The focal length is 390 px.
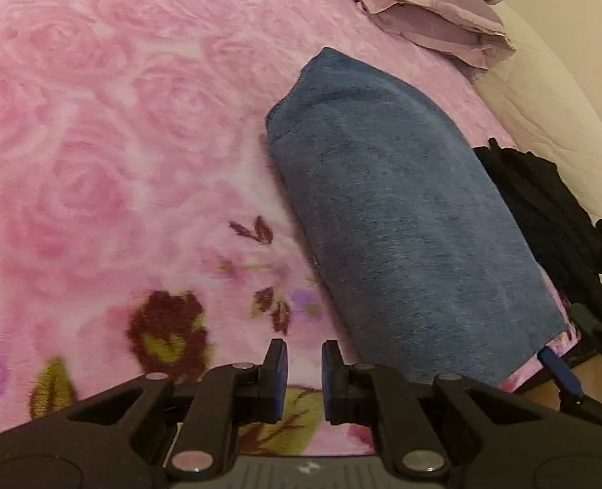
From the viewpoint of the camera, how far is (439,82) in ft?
2.613

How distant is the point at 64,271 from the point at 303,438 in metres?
0.148

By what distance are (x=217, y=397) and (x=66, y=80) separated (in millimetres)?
254

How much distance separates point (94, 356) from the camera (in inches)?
6.04

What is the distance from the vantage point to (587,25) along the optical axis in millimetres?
860

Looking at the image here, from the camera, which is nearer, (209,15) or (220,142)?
(220,142)

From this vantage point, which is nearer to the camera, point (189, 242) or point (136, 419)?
point (136, 419)

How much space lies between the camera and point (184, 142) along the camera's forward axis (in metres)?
0.261

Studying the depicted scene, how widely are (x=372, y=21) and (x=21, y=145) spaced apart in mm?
778

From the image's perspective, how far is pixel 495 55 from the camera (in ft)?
3.036

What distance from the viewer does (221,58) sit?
1.157ft

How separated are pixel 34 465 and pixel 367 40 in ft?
2.470

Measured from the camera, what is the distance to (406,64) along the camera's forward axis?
2.376ft

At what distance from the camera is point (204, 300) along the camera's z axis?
0.204m

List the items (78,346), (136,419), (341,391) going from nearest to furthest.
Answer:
(136,419) < (341,391) < (78,346)

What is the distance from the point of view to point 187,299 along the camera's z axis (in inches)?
7.80

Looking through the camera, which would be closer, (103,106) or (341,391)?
(341,391)

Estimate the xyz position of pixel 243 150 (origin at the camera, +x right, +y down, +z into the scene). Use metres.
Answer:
(-0.043, -0.071, 0.293)

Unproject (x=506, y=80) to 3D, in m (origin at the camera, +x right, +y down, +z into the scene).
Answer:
(0.555, -0.460, 0.918)

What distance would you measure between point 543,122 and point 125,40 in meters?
0.966

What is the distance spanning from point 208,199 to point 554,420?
0.727 ft

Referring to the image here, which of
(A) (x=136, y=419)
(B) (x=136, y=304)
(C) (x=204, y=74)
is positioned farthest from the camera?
(C) (x=204, y=74)

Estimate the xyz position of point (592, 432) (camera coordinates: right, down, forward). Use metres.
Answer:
(0.058, 0.037, 0.057)
